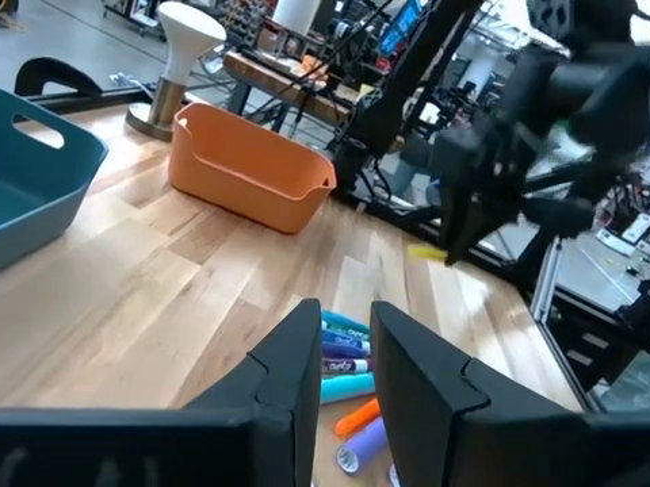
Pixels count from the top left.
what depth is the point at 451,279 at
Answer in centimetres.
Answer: 68.2 cm
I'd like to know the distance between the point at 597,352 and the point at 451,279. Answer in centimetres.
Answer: 36.7 cm
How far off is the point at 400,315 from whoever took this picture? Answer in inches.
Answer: 3.8 in
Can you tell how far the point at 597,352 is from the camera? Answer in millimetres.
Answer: 816 mm
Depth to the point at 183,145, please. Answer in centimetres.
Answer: 48.7 cm
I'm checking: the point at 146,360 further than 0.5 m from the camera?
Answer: No
